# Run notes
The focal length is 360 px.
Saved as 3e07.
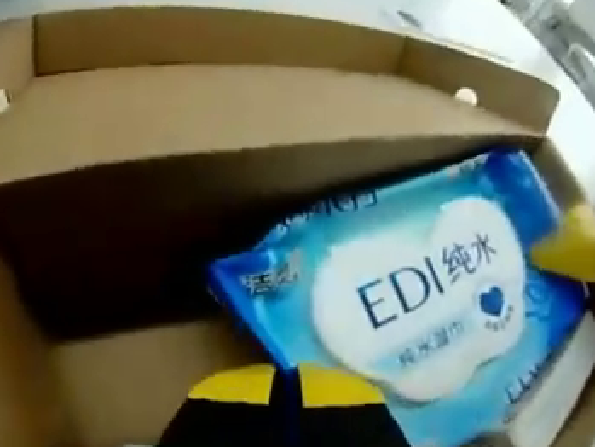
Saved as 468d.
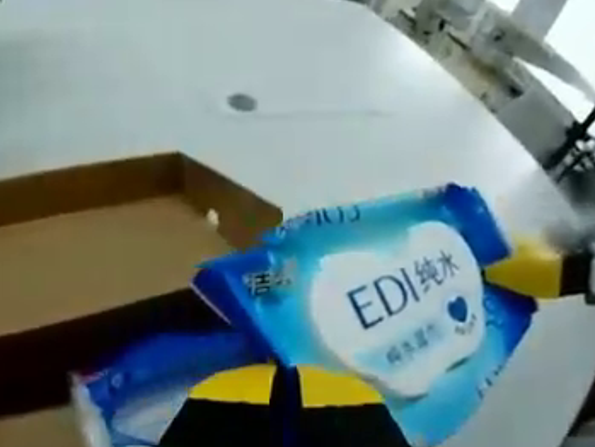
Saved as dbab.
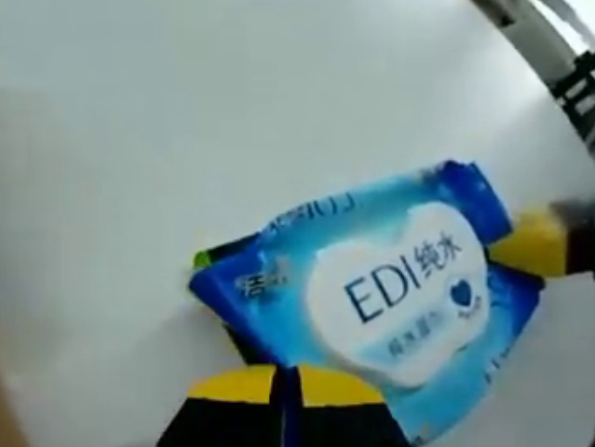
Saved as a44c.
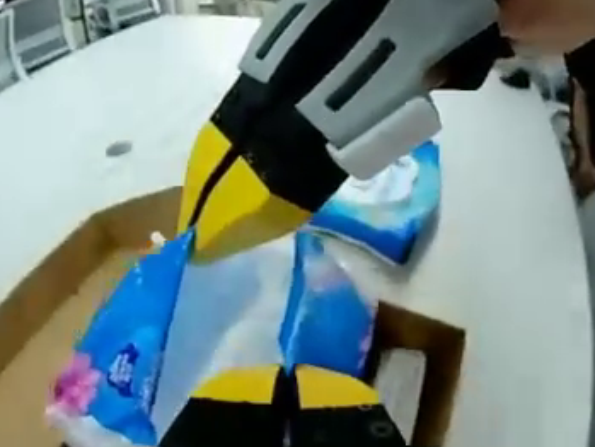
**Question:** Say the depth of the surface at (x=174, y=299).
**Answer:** Approx. 11.7 centimetres

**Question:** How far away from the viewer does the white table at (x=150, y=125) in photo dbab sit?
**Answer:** Approx. 18.4 centimetres

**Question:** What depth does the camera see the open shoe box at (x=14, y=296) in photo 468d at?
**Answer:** Approx. 16.2 centimetres

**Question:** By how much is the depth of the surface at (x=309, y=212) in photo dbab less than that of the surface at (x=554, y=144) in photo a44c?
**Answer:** 34.6 centimetres

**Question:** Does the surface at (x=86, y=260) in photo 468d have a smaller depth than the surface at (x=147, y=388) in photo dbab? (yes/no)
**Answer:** No

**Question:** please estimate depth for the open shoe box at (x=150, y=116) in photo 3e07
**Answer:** Approx. 11.2 centimetres

